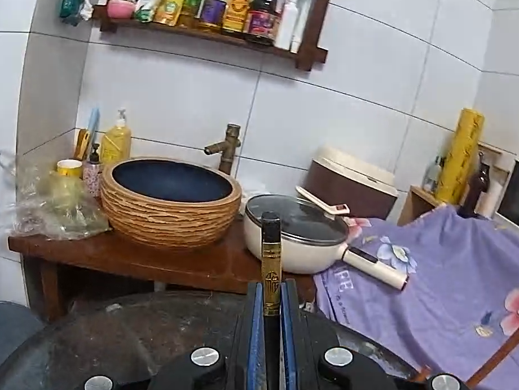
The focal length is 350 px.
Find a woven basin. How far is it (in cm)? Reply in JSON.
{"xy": [166, 204], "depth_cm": 74.5}
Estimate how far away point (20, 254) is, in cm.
74.6
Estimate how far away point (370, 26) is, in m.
1.088
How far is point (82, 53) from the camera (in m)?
0.921
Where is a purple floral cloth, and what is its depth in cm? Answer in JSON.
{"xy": [476, 280], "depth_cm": 85.8}
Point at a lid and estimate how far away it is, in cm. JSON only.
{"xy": [303, 221], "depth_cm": 89.8}
